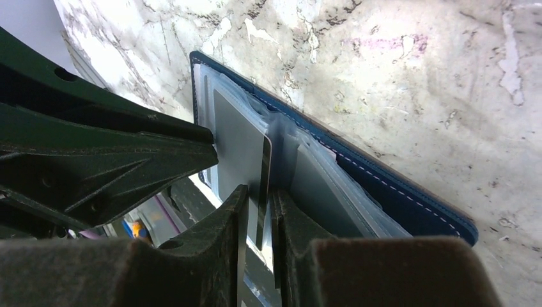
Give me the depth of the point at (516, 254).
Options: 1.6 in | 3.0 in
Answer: 3.0 in
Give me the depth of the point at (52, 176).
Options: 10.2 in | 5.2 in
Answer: 5.2 in
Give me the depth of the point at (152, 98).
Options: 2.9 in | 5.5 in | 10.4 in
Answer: 10.4 in
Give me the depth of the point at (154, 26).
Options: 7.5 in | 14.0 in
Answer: 7.5 in
